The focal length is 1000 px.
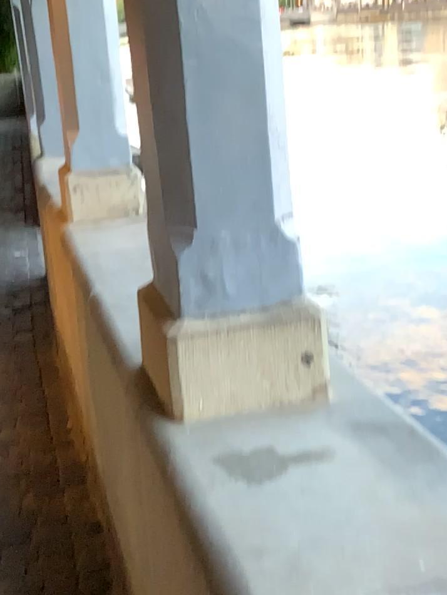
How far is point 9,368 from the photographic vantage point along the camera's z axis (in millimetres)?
4313

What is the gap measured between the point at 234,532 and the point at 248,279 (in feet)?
1.63

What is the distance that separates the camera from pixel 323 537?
1340 mm

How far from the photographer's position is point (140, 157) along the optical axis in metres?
1.80

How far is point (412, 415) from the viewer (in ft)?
5.66

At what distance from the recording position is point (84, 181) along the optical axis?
144 inches

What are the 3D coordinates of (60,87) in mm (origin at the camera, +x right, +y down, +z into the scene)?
(-596, -772, 3621)

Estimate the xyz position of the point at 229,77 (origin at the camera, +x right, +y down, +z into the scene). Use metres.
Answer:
(0.01, -0.36, 1.63)

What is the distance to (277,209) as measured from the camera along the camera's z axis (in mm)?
1729

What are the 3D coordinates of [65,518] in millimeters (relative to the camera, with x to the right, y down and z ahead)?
(-468, 656, 2965)

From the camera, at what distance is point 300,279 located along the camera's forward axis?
1.97 m

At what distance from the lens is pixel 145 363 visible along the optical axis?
1966mm

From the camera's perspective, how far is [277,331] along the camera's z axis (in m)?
1.73
